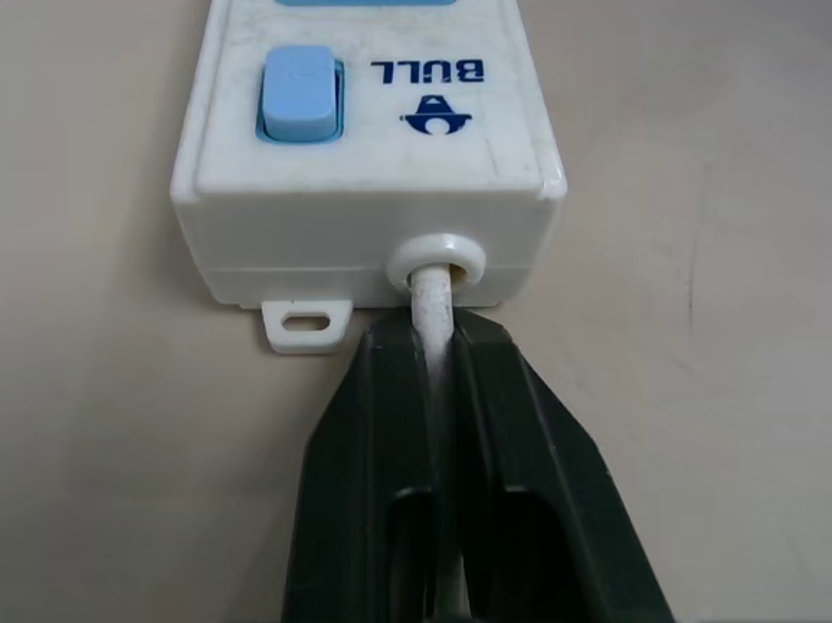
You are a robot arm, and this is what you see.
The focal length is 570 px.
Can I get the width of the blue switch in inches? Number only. 0.5
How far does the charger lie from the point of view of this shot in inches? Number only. 3.5
